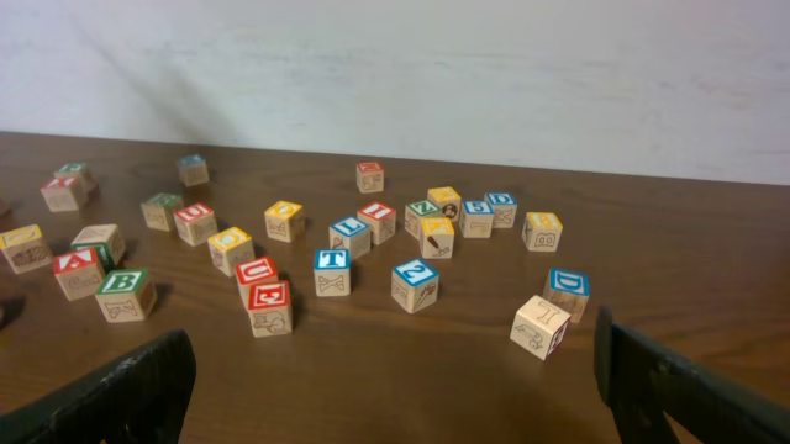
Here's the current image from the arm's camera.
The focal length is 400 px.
The real-world width of the block near (415, 276) is close to 4 centimeters.
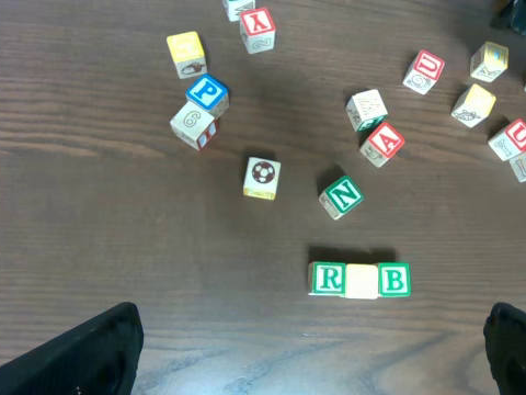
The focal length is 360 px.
The real-world width of the red-faced cube near (425, 69) is close to 3 centimeters.
